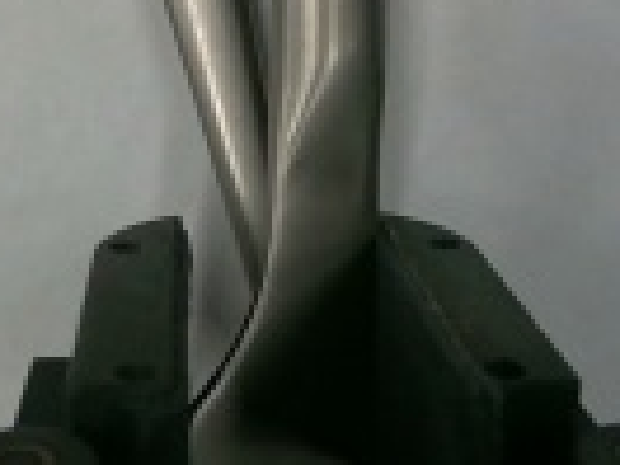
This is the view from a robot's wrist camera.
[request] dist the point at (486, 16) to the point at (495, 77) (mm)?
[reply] 7
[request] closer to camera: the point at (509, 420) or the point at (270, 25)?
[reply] point at (509, 420)
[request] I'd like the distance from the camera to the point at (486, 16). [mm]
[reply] 116
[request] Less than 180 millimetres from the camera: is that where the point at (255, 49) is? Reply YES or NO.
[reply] YES
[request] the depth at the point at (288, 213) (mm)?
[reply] 94
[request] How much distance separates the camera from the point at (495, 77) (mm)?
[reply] 117
